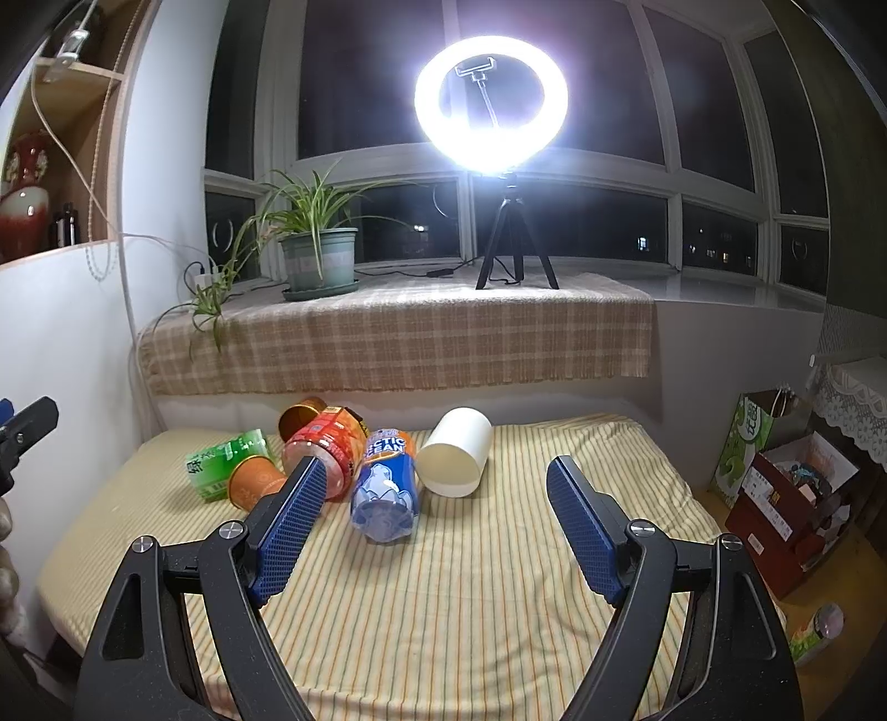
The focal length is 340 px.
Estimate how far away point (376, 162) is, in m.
1.018
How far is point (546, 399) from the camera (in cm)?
50.6
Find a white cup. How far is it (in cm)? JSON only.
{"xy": [450, 461], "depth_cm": 34.3}
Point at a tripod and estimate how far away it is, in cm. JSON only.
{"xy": [509, 213], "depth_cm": 49.4}
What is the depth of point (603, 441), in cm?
41.4
